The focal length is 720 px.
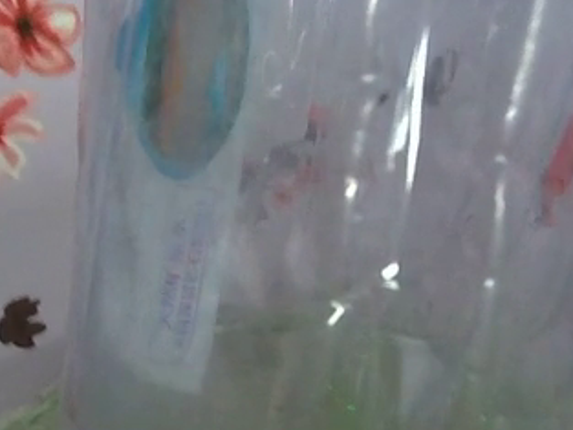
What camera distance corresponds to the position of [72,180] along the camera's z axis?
445 millimetres

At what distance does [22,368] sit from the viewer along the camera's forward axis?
49.3 centimetres

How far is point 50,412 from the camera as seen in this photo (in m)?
0.327

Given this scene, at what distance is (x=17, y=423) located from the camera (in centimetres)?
31.4
